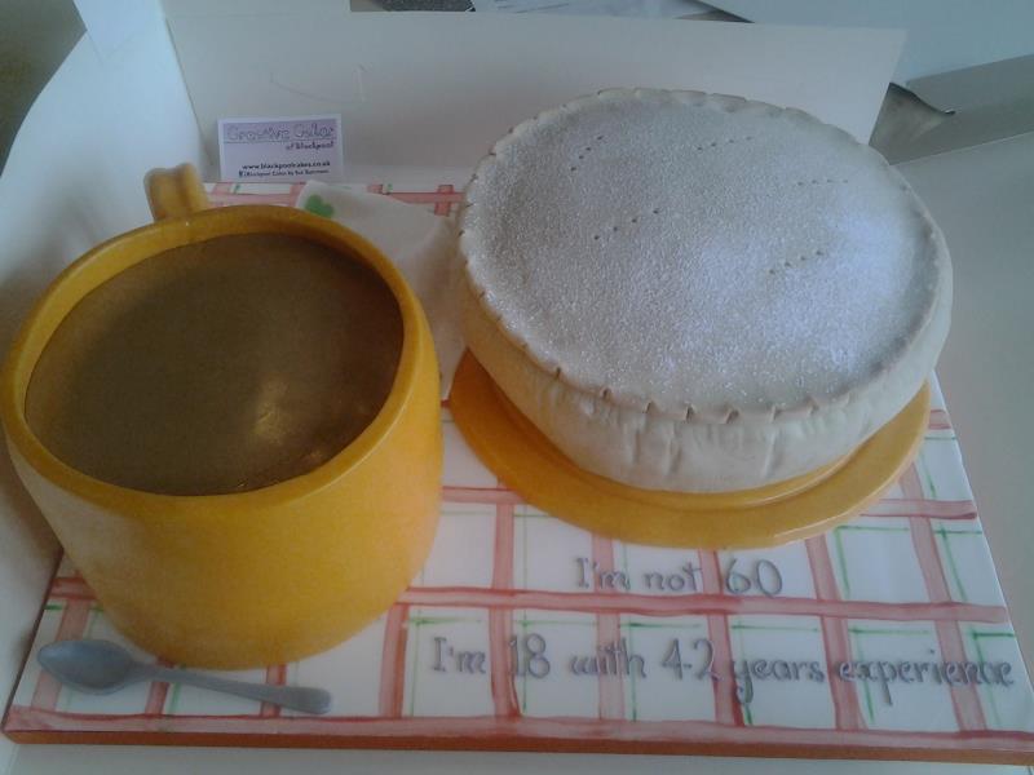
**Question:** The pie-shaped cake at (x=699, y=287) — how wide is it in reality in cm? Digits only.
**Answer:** 24.5

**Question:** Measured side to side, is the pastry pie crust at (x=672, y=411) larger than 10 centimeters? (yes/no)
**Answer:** Yes.

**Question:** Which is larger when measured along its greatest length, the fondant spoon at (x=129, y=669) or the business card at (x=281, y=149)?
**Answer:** fondant spoon

